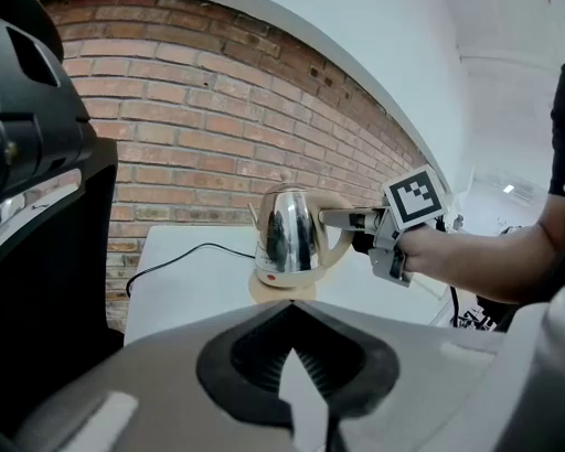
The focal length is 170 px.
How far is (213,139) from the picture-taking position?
1.477 feet

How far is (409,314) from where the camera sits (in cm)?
36.7

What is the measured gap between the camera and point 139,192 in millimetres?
409

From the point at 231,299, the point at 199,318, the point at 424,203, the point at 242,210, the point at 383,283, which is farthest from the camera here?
the point at 242,210

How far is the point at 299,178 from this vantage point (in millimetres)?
663

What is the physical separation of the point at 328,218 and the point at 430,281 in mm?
649

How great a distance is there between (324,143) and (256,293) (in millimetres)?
628

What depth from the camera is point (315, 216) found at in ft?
0.954

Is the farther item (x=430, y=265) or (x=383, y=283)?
(x=383, y=283)

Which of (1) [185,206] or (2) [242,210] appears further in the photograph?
(2) [242,210]

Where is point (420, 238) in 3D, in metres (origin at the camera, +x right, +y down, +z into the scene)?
(0.183, 0.020, 0.180)

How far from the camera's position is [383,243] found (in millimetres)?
204

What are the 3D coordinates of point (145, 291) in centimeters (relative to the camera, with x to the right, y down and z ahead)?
(-26.7, 13.1, 26.5)

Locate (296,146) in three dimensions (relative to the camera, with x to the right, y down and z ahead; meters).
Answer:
(0.051, -0.307, 0.590)

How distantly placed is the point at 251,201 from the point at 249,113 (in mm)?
306

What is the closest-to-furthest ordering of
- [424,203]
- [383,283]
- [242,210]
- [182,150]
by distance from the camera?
1. [424,203]
2. [182,150]
3. [383,283]
4. [242,210]

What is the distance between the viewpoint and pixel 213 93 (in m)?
0.384

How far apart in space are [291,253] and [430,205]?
219 millimetres

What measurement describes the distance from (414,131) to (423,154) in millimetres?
542

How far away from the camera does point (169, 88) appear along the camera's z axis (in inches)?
12.74

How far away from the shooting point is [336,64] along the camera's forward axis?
1.590 ft

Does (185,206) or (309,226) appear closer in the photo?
(309,226)

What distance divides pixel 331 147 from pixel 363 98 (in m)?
0.324
